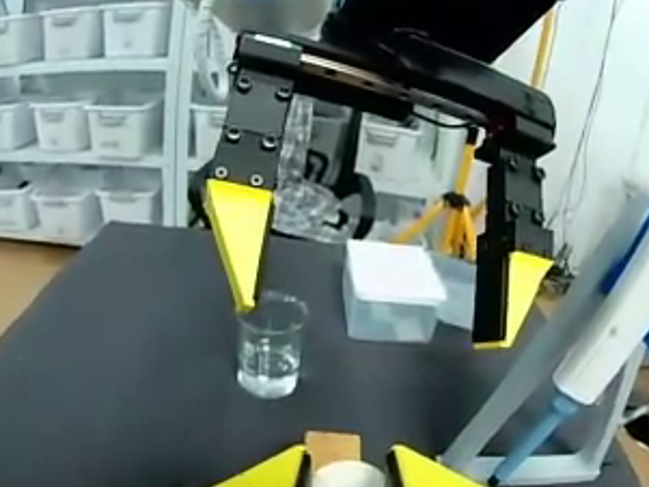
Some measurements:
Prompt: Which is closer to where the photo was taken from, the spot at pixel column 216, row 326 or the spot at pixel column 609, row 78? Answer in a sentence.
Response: From the camera's viewpoint, the closer of the spot at pixel column 216, row 326 and the spot at pixel column 609, row 78 is the spot at pixel column 216, row 326.

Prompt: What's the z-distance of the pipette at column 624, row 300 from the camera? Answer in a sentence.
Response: The photo places the pipette at column 624, row 300 at a depth of 0.19 metres.

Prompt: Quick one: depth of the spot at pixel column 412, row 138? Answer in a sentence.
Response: Measured from the camera, the spot at pixel column 412, row 138 is 1.74 metres away.

